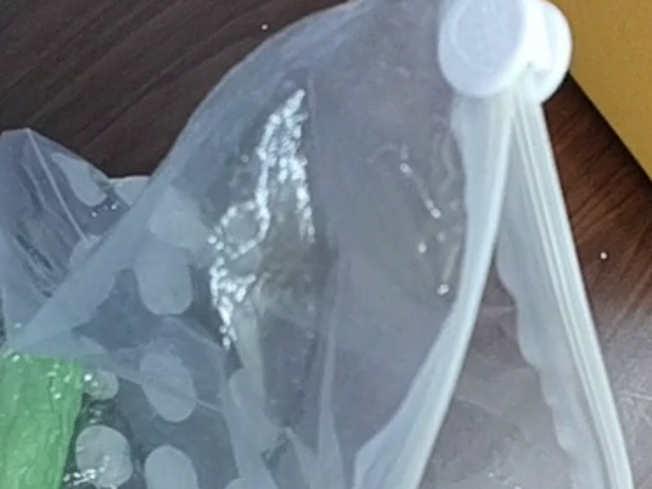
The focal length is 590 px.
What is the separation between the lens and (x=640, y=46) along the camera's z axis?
0.19 metres

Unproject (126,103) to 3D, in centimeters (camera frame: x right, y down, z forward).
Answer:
(-9.3, -6.6, 25.9)

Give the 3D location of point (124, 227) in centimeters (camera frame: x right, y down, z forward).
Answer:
(-8.4, -0.8, 23.7)

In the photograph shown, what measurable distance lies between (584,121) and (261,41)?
0.520ft

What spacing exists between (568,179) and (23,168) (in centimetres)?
25.6

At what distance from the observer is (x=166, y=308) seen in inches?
8.76

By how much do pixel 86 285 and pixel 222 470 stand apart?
0.10m

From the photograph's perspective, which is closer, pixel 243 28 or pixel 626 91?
pixel 626 91

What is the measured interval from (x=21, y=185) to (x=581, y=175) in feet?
0.86

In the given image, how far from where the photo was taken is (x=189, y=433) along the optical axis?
0.22 meters

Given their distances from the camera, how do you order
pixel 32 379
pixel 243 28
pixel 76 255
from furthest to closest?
pixel 243 28, pixel 76 255, pixel 32 379

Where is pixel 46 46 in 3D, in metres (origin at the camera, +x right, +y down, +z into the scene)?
(-0.140, -0.101, 0.262)

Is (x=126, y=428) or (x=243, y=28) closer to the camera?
(x=126, y=428)

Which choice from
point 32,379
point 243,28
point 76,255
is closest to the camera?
point 32,379

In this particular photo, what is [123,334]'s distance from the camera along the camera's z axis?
0.744 ft

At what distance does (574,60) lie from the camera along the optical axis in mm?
243

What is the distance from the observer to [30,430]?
0.21 metres

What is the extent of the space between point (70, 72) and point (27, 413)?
0.16 meters

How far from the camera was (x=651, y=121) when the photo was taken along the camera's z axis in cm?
22.0

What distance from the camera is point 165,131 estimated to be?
25.7 centimetres

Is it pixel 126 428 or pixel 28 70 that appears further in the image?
pixel 28 70

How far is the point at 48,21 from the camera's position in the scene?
0.26 m
